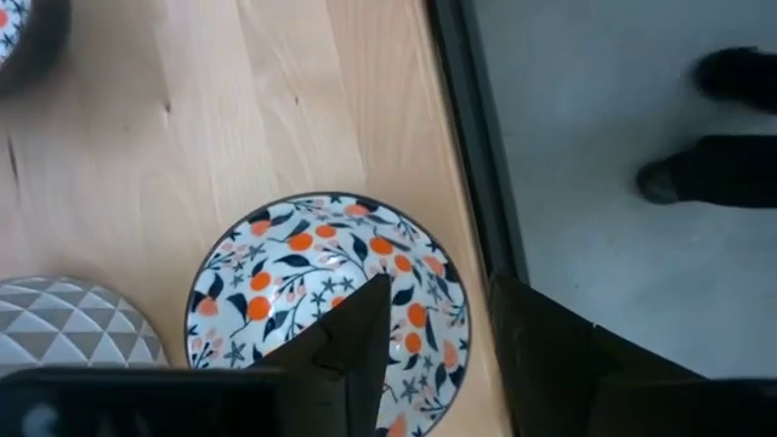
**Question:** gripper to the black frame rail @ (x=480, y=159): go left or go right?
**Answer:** For the black frame rail @ (x=480, y=159), it's right.

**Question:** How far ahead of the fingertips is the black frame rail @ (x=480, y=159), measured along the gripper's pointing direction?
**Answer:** The black frame rail @ (x=480, y=159): 127mm.

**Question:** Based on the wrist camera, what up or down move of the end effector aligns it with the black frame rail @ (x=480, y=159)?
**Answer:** Around 13mm up, I think.

